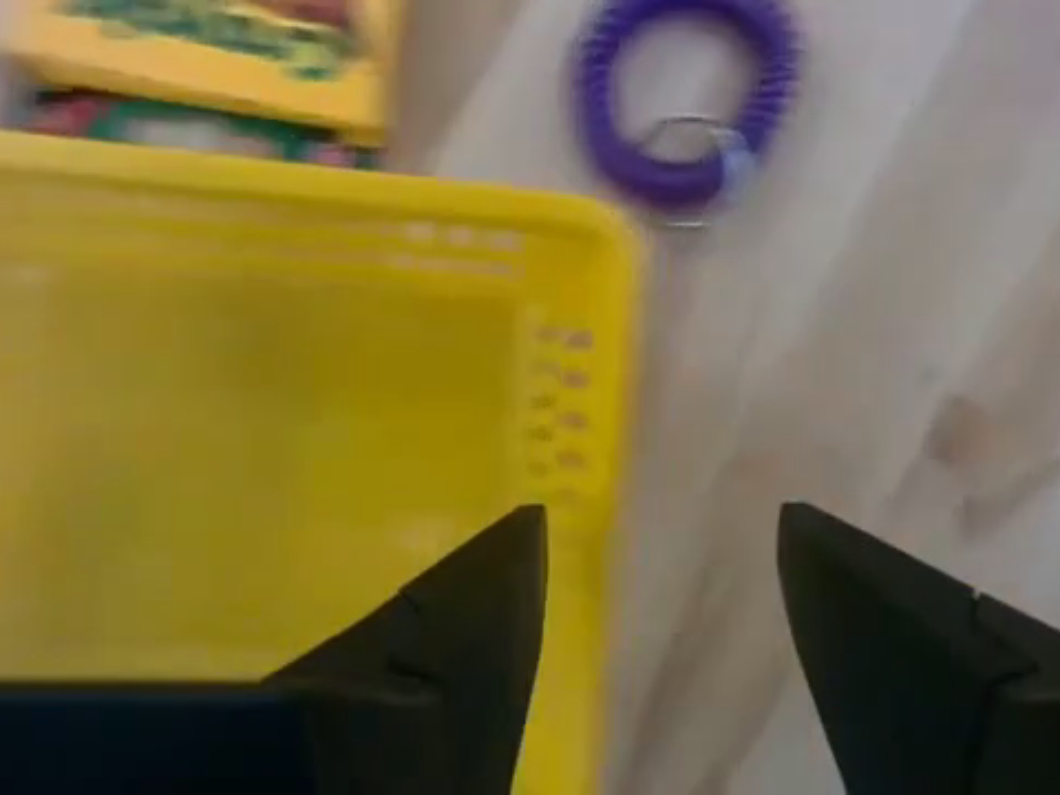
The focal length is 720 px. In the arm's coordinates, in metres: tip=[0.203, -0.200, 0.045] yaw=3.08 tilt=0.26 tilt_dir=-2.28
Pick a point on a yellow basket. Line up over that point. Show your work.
Yellow basket: pixel (255, 365)
Where the gripper would land: (607, 451)
Gap right in the image ≈ -0.077 m
Gap up in the image ≈ 0.022 m
Image right, in the arm's axes = (cos(yaw), sin(yaw)) = (cos(3.08), sin(3.08)) = (-0.998, 0.062)
Image up, in the arm's axes = (-sin(yaw), cos(yaw)) = (-0.062, -0.998)
Move = gap right × image right + gap up × image up = -0.077 × (-0.998, 0.062) + 0.022 × (-0.062, -0.998) = (0.075, -0.027) m
Goal = tip + move = (0.203, -0.200) + (0.075, -0.027) = (0.278, -0.227) m
Distance to move = √(0.075² + (-0.027)²) = 0.080 m
Lined up before the move (within 0.02 m)? 0.080 ≥ 0.02, so no
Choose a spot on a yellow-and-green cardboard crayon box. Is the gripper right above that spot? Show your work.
Yellow-and-green cardboard crayon box: pixel (274, 58)
Where the gripper would land: (607, 451)
Gap right in the image ≈ -0.067 m
Gap up in the image ≈ 0.084 m
Image right, in the arm's axes = (cos(yaw), sin(yaw)) = (cos(3.08), sin(3.08)) = (-0.998, 0.062)
Image up, in the arm's axes = (-sin(yaw), cos(yaw)) = (-0.062, -0.998)
Move = gap right × image right + gap up × image up = -0.067 × (-0.998, 0.062) + 0.084 × (-0.062, -0.998) = (0.062, -0.088) m
Goal = tip + move = (0.203, -0.200) + (0.062, -0.088) = (0.265, -0.288) m
Distance to move = √(0.062² + (-0.088)²) = 0.108 m
Lined up (within 0.02 m)? 0.108 ≥ 0.02, so no
